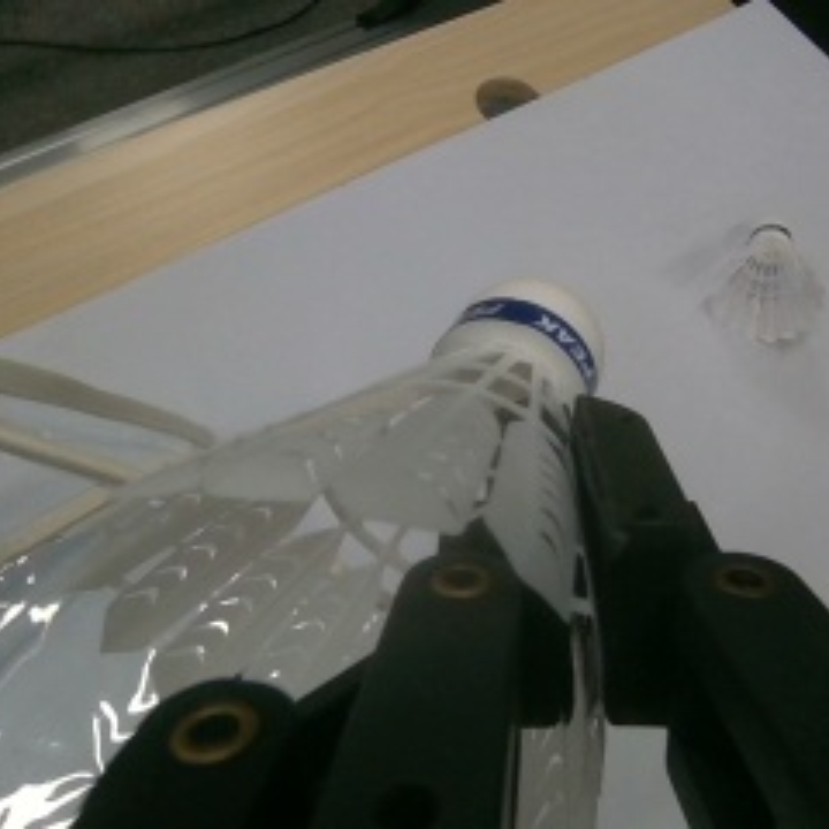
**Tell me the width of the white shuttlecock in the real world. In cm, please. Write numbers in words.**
six centimetres

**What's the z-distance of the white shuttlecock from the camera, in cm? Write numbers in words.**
forty-six centimetres

